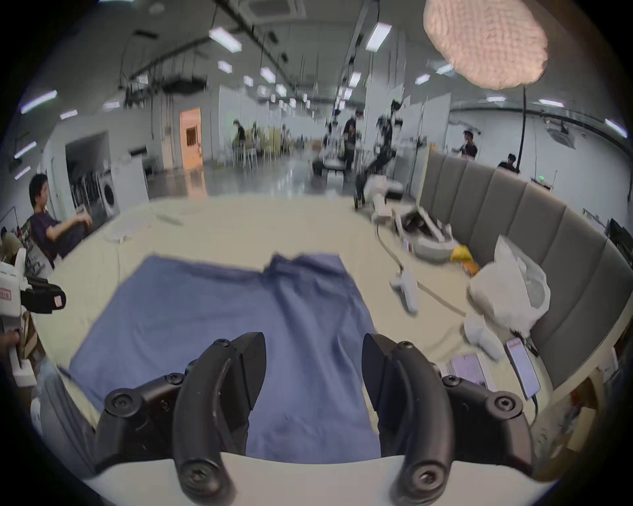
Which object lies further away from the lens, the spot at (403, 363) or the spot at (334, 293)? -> the spot at (334, 293)
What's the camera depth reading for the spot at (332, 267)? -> ~43.5 cm
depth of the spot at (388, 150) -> ~219.9 cm
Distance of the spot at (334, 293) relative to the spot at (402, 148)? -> ~246.8 cm
